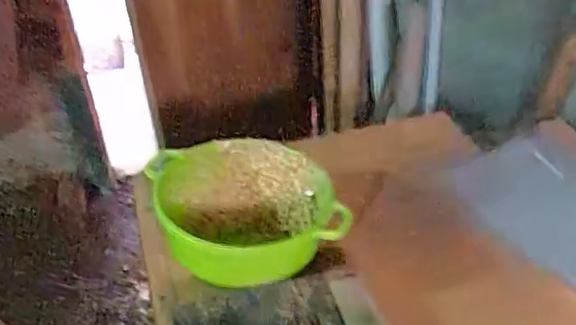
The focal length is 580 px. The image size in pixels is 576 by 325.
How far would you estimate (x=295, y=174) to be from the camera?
0.76m

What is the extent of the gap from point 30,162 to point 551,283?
179.7cm

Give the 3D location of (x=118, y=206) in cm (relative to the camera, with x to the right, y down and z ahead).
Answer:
(-61.7, 16.1, 212.3)

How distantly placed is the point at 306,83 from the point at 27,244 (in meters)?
1.44

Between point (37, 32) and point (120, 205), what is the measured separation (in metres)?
0.70

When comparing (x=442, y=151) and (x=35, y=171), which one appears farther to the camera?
(x=35, y=171)

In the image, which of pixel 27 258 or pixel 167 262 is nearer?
pixel 167 262

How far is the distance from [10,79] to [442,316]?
1624 mm

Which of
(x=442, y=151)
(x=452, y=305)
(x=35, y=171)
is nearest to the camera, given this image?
(x=452, y=305)

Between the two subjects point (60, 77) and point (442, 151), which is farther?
point (60, 77)

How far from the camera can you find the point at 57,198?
78.87 inches

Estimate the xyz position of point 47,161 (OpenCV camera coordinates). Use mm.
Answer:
(-847, -4, 2049)

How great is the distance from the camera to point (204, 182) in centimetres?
76.4

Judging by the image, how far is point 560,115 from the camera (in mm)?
989

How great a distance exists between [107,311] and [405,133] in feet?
4.03

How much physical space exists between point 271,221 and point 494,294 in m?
0.29

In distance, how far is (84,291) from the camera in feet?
5.95

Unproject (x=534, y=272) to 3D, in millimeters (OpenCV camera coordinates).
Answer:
(292, 130, 688)

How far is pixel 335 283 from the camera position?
2.173ft

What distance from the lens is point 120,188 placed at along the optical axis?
85.48 inches

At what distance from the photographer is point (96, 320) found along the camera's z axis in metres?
1.74

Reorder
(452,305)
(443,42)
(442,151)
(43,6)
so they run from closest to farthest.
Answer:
1. (452,305)
2. (442,151)
3. (443,42)
4. (43,6)

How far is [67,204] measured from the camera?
6.600ft
